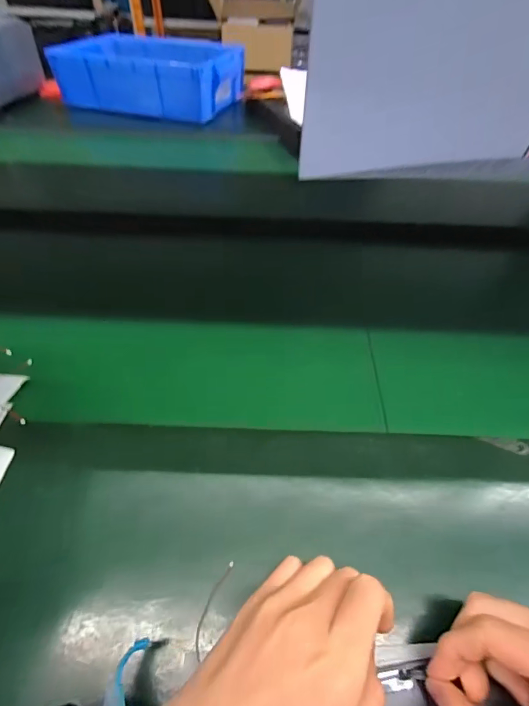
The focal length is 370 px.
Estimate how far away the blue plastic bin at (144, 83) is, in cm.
83.8
